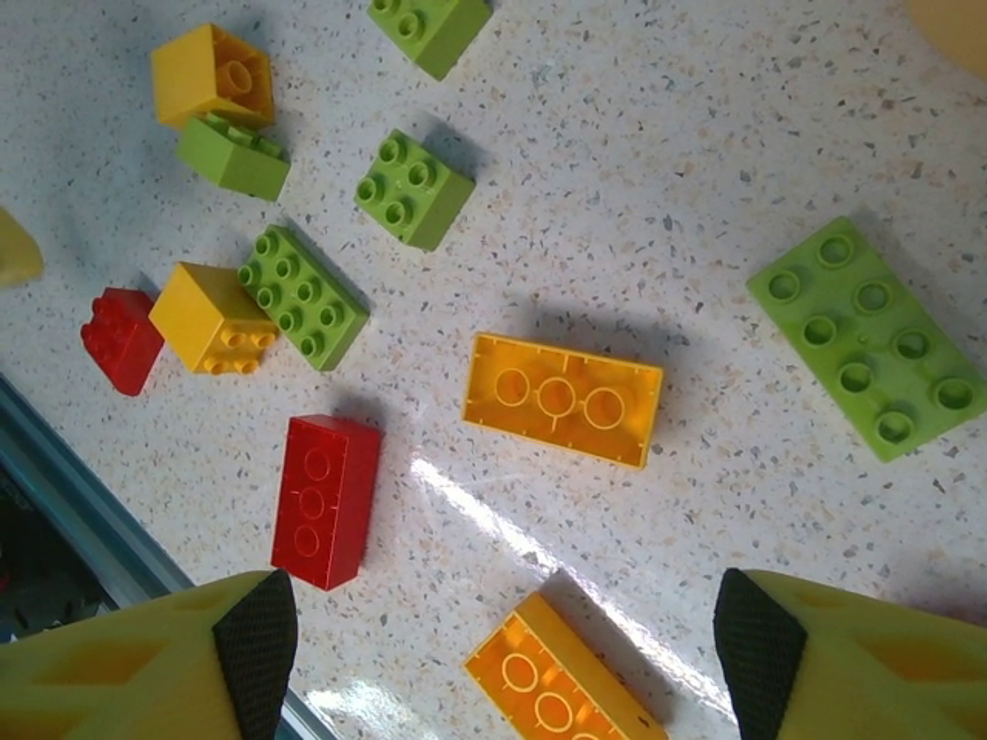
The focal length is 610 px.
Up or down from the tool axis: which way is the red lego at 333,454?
down
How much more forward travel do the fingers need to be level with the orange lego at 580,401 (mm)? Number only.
101
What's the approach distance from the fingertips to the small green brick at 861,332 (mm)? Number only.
86
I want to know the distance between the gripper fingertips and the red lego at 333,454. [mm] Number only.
156
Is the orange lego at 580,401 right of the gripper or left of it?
right
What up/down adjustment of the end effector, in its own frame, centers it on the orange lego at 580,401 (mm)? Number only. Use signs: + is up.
-20
